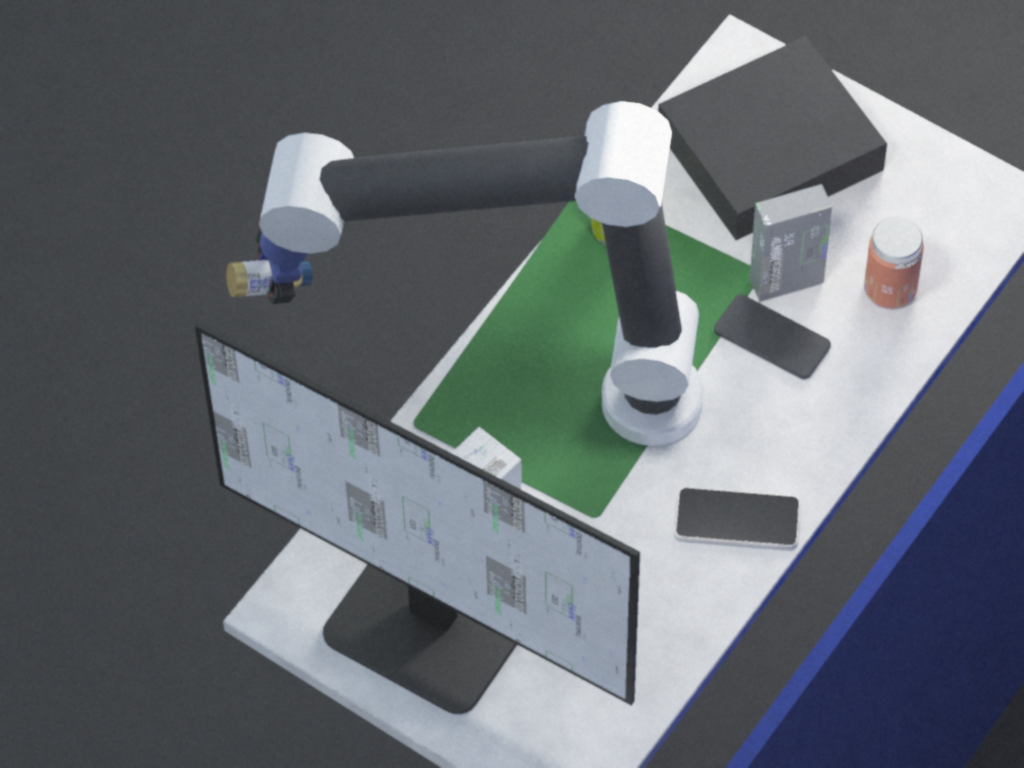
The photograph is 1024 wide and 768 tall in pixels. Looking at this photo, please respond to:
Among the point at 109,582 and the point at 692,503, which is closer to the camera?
the point at 692,503

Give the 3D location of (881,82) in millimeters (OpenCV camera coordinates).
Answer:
(611, -499, 5966)

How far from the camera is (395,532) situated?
4.316 m

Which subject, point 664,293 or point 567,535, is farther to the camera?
point 664,293

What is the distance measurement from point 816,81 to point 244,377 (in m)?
1.047

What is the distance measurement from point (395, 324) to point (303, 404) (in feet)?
5.068

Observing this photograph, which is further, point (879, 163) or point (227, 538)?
point (227, 538)

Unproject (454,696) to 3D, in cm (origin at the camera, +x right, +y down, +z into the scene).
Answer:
(-7.1, 38.4, 443.5)

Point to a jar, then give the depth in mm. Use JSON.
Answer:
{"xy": [894, 262], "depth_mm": 4649}

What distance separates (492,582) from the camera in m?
4.274

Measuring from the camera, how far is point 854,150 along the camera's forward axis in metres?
4.798

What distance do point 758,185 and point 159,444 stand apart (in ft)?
4.150

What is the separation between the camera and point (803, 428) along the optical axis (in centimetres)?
464.5

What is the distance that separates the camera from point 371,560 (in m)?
4.417

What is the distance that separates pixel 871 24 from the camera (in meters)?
6.029

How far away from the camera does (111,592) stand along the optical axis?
5.474m

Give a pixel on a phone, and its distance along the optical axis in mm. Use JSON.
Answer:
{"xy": [772, 336], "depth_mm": 4708}

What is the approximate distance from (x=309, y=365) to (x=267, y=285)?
3.845ft

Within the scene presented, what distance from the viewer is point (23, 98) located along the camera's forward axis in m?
5.969
